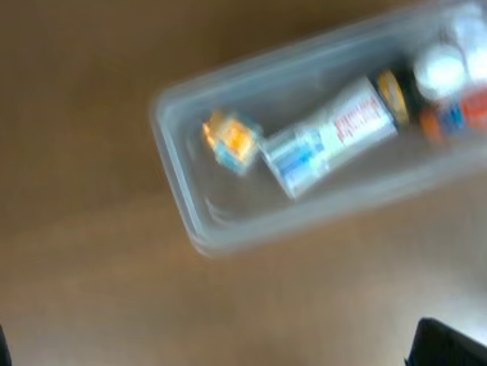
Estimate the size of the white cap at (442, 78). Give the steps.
Actual size ≈ 4.5 cm
Edge pixels: (434, 45), (447, 97)
Size in the image = sqrt((447 - 434)^2 + (97 - 45)^2) = 54 px
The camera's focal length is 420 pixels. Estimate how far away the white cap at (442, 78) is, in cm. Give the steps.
Distance = focal length * actual size / size in the image = 420 * 4.5 / 54 = 35.0 cm
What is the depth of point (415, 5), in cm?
44.1
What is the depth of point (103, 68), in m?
0.44
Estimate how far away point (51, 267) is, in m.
0.43
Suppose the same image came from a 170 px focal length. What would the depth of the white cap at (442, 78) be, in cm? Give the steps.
Distance = focal length * actual size / size in the image = 170 * 4.5 / 54 = 14.2 cm
